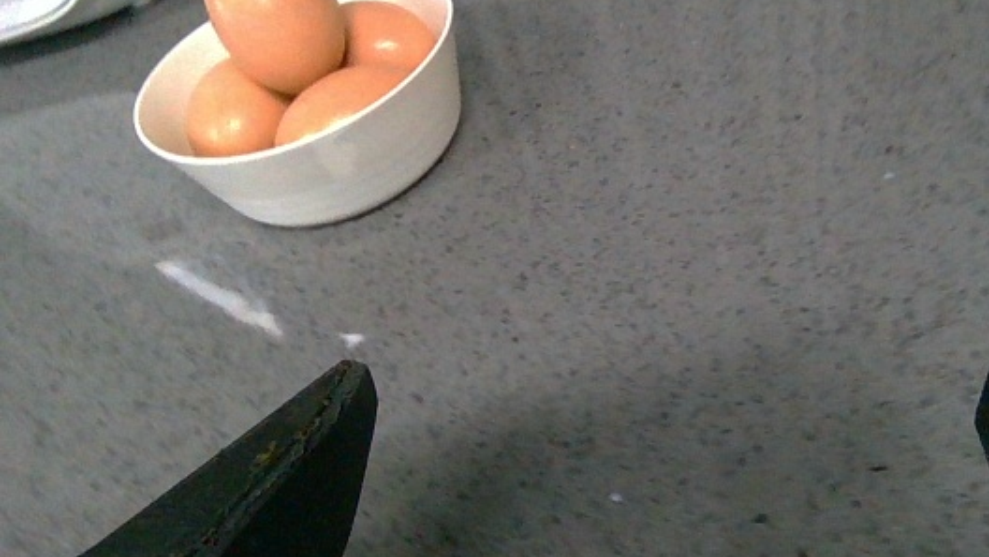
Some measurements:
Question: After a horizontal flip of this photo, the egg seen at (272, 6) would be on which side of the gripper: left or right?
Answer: Right

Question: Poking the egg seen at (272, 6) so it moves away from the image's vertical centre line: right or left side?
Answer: Right

